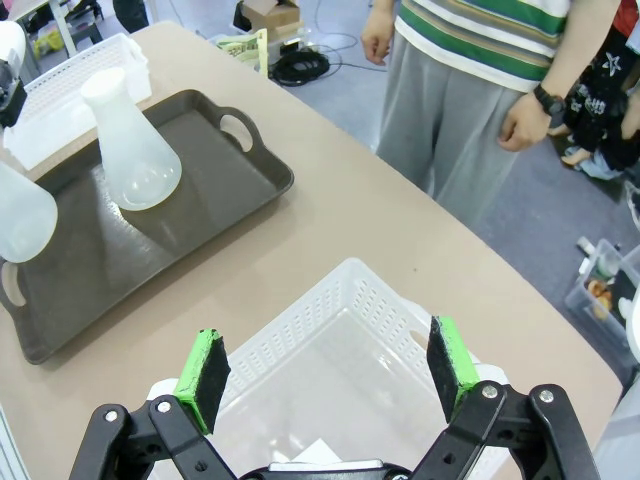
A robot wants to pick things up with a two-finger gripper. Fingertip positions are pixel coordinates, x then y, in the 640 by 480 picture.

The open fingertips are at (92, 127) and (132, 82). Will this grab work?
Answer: Yes

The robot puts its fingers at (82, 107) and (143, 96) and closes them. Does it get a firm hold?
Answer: Yes

